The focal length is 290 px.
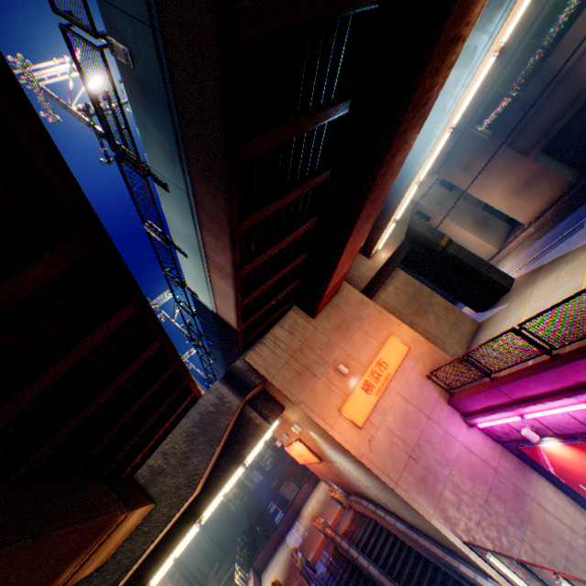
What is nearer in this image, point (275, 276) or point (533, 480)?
point (275, 276)

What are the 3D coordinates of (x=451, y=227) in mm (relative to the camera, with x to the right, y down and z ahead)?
(15723, -6480, 29000)

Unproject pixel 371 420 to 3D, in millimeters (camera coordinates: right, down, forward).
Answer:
(3181, 5190, 11906)

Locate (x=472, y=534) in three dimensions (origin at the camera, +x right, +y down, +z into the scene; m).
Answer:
(6.35, 8.56, 10.39)

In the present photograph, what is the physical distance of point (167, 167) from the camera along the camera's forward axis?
6.17 m

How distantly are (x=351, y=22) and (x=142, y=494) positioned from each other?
1368cm

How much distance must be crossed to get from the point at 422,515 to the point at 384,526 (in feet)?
14.1

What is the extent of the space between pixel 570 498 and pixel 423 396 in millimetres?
6396

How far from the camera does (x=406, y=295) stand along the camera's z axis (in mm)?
19047

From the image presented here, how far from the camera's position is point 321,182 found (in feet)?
26.0

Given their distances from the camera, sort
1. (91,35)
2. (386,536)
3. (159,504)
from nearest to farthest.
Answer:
(91,35), (159,504), (386,536)

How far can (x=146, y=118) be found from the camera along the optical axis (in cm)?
549

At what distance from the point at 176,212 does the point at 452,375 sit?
43.4 feet

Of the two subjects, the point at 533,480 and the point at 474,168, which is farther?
the point at 474,168

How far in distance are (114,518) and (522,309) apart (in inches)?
710

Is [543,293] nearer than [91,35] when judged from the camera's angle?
No

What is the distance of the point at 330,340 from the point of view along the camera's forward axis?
13.5 meters

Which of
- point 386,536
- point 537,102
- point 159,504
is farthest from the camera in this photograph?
point 537,102

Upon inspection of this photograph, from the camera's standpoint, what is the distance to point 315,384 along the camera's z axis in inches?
487

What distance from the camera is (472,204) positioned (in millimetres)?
30656

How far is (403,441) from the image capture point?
38.3 ft

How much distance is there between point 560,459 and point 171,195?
15.0m

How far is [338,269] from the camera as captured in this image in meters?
10.9
